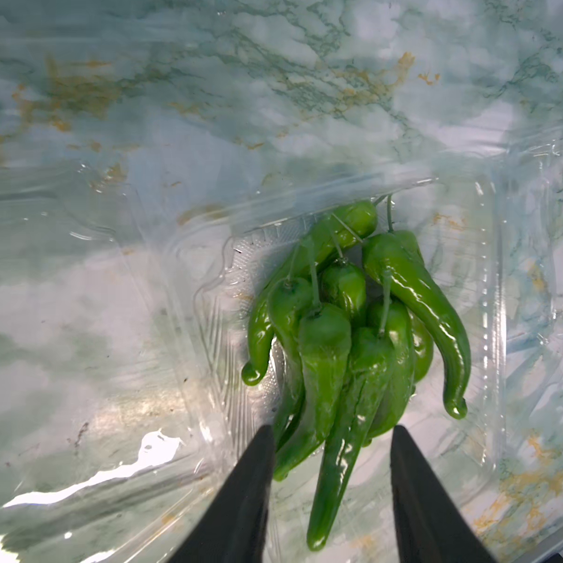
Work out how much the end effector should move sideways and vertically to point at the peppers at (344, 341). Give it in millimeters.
8 mm right, then 2 mm up
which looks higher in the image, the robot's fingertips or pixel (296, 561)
The robot's fingertips
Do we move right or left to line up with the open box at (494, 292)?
Right
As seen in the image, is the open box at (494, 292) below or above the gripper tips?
Above
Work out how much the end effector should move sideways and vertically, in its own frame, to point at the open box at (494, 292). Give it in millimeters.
122 mm right, then 30 mm down
